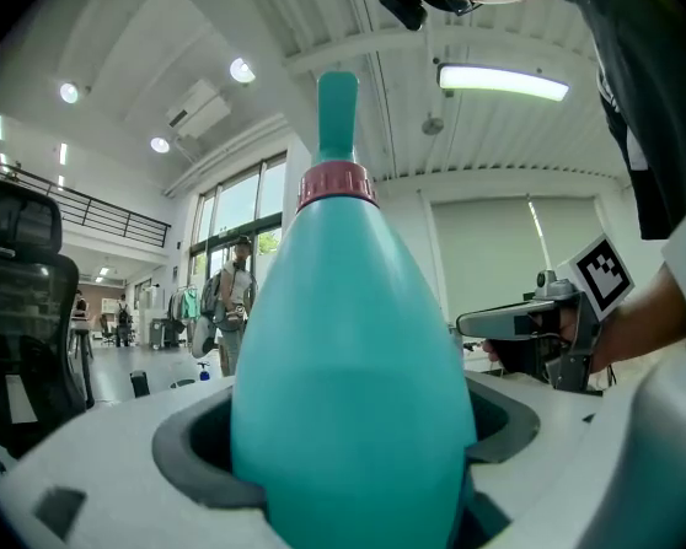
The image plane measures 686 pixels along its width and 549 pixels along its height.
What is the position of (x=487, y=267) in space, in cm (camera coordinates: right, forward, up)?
(194.0, 209.5, 12.0)

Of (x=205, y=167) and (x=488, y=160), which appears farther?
(x=205, y=167)

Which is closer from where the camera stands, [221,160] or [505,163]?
[505,163]

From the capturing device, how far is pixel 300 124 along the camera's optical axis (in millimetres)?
1392

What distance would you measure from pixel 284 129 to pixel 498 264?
188.93 inches

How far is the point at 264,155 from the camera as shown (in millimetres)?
3875

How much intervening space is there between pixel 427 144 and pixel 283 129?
10.816ft

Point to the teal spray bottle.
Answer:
[349,389]

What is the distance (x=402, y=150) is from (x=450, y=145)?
0.578 metres

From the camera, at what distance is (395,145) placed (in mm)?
1883

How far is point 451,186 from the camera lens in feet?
7.403

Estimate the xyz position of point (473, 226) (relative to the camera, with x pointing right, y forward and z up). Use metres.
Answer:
(1.816, 2.213, 0.694)

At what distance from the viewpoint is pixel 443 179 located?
89.94 inches

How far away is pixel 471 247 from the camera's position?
2196 mm

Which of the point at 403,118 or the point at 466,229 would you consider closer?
the point at 403,118

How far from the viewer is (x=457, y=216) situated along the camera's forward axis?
7.550 ft

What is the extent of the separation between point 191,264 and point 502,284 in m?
6.685

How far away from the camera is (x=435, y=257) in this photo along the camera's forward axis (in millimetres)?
2266
